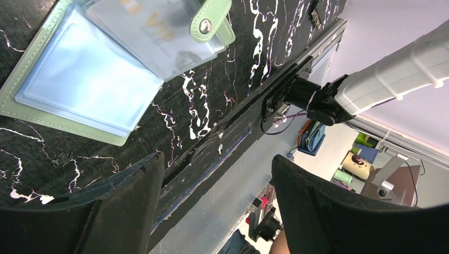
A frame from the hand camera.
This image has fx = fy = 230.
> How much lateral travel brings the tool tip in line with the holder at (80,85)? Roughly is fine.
Relative to the jaws, the side-to-side position of the holder at (80,85) is 10 cm to the left.
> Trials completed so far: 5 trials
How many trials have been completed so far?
So far, 5 trials have been completed.
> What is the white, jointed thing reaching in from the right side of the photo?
A robot arm
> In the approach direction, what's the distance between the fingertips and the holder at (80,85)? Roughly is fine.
Looking down the gripper's axis, the fingertips are behind the holder at (80,85) by 5 cm.
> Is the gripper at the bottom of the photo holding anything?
No, nothing can be seen between its two dark fingers.
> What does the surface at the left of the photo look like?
It is a black, marble-look surface with white veins.
